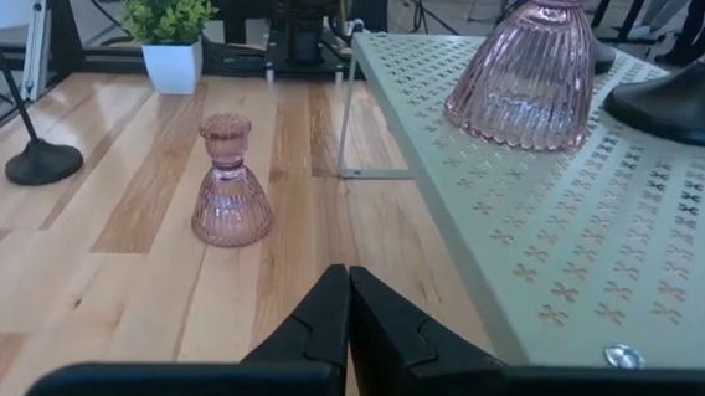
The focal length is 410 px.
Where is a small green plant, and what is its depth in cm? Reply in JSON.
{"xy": [166, 16], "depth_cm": 49.2}
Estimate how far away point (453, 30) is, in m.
4.084
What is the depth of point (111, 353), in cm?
24.3
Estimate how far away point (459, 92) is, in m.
0.205
